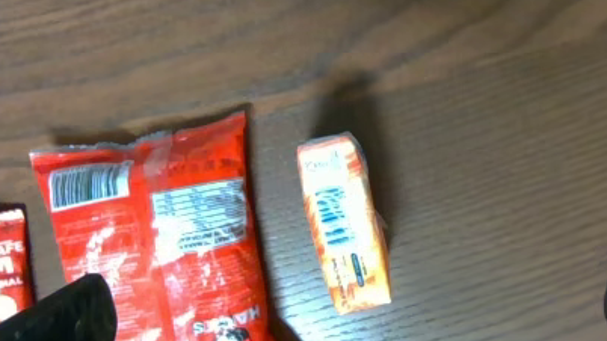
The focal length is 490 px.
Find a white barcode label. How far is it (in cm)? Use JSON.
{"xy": [85, 184], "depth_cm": 23.5}
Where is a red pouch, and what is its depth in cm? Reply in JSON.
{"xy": [151, 216], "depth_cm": 23.2}
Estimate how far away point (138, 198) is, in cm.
23.2
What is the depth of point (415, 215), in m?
0.259
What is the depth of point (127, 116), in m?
0.263
